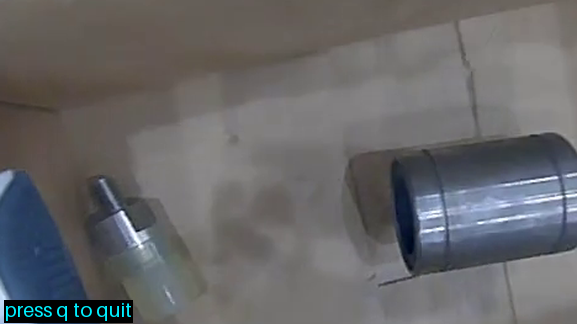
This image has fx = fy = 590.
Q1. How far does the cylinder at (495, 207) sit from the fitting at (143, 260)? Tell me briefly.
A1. Estimated: 13.0 centimeters.

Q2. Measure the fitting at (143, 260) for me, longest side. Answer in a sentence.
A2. It measures roughly 6.1 centimeters.

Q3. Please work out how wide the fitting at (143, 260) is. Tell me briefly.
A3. Probably around 2.8 centimeters.

